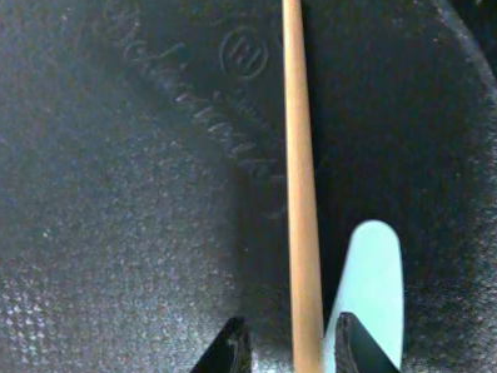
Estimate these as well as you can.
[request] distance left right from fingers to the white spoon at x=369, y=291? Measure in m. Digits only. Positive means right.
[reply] 0.019
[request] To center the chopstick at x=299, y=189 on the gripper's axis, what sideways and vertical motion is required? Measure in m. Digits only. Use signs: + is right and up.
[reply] [0.001, 0.032]
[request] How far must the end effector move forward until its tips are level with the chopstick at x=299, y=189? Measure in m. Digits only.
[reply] 0.021
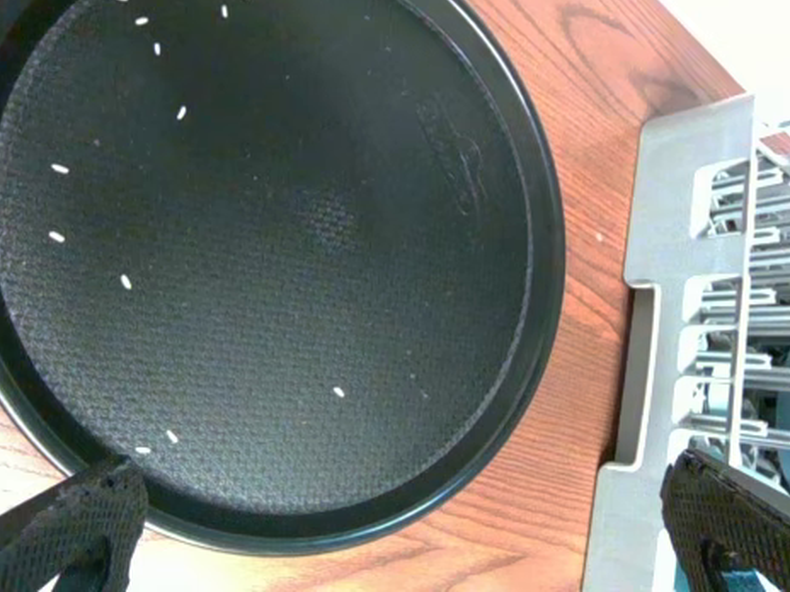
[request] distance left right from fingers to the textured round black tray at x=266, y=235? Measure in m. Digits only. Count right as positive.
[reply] -0.077
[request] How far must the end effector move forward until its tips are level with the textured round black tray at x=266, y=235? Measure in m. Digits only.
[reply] 0.215
